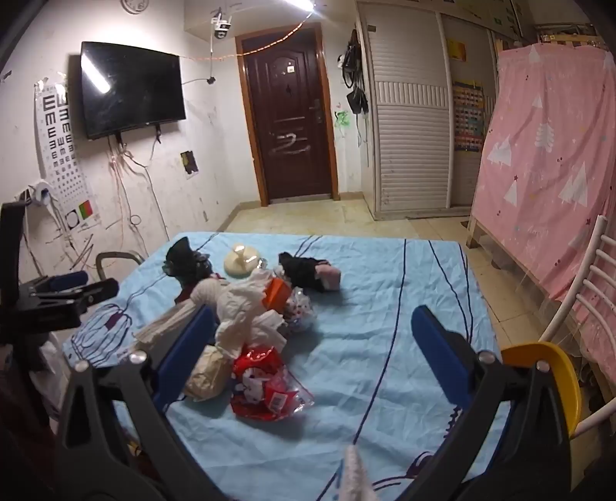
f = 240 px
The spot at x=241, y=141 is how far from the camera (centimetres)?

237.1 centimetres.

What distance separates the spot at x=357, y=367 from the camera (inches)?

7.7 inches, roughly.

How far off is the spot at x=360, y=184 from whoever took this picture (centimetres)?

The camera is 257.6 centimetres from the spot at x=360, y=184.

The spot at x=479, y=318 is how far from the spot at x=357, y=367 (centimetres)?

That's roughly 15.3 centimetres.

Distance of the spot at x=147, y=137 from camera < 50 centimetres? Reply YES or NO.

NO.

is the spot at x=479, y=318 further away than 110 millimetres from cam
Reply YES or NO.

YES.

